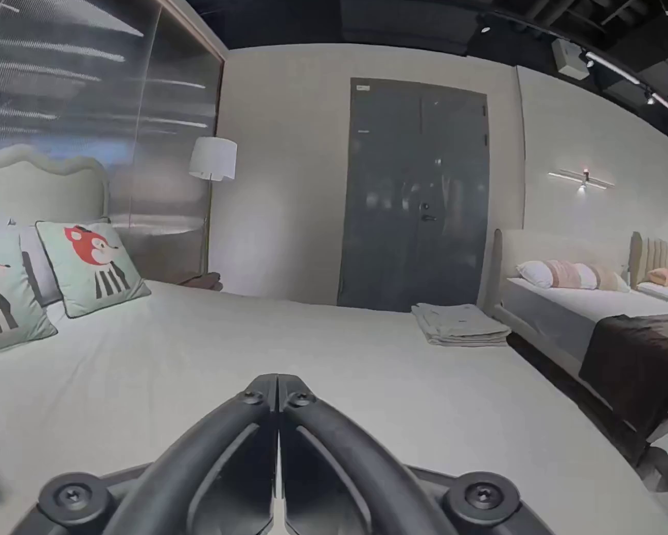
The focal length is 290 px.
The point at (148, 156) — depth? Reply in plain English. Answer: Its depth is about 1.68m.
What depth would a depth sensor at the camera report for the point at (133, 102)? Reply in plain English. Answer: Roughly 1.40m.
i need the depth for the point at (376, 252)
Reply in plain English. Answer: I'd say 2.79m.
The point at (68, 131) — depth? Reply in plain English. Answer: Around 0.94m.
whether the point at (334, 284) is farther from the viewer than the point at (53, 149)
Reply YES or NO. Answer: YES
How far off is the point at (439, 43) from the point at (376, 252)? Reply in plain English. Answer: Best guess: 2.27m.
